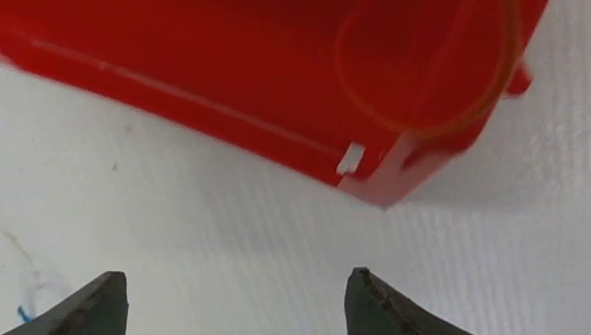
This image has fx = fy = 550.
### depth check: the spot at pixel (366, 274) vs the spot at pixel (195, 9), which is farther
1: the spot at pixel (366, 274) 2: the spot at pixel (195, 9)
2

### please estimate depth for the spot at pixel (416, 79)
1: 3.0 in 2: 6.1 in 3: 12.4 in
2

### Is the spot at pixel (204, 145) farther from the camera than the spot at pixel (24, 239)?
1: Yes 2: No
2

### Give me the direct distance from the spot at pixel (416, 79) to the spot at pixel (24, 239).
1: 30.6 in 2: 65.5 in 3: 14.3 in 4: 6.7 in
4

